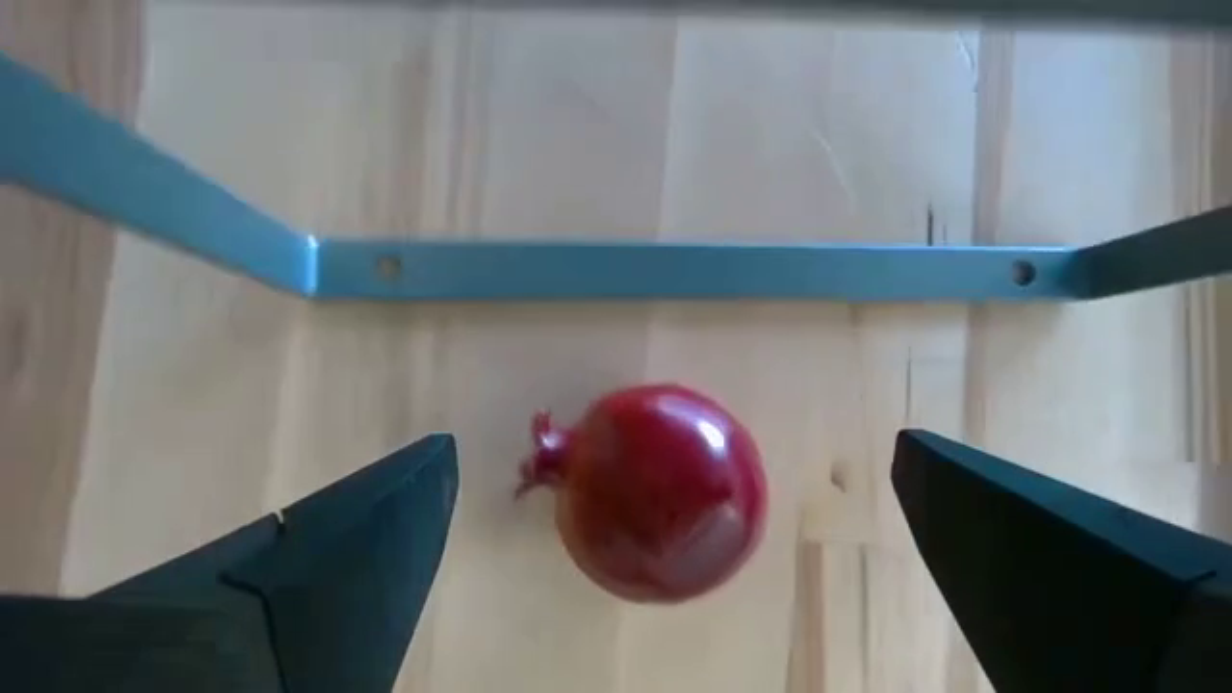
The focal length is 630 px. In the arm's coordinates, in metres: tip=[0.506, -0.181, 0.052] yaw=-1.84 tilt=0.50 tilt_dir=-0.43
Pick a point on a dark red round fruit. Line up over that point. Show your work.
Dark red round fruit: pixel (655, 489)
Where the gripper would land: (676, 451)
Offset right in the image ≈ -0.004 m
Offset up in the image ≈ -0.007 m
Image right, in the arm's axes = (cos(yaw), sin(yaw)) = (cos(-1.84), sin(-1.84)) = (-0.266, -0.964)
Image up, in the arm's axes = (-sin(yaw), cos(yaw)) = (0.964, -0.266)
Move = offset right * image right + offset up * image up = -0.004 * (-0.266, -0.964) + (-0.007) * (0.964, -0.266) = (-0.006, 0.006) m
Goal = tip + move = (0.506, -0.181) + (-0.006, 0.006) = (0.500, -0.175) m
Distance to move = sqrt((-0.006)^2 + 0.006^2) = 0.008 m
Already lined up (within 0.02 m)? 0.008 < 0.02, so yes
